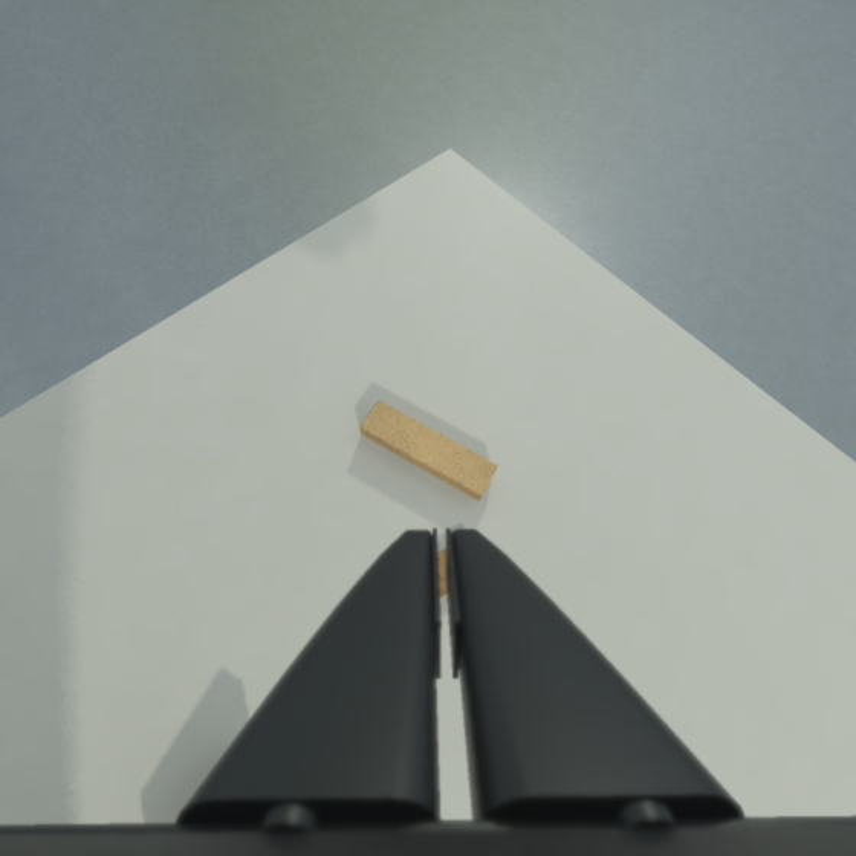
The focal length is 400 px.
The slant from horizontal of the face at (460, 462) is 0 degrees.
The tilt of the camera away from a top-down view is 21 degrees.
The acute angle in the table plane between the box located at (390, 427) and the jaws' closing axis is 30 degrees.
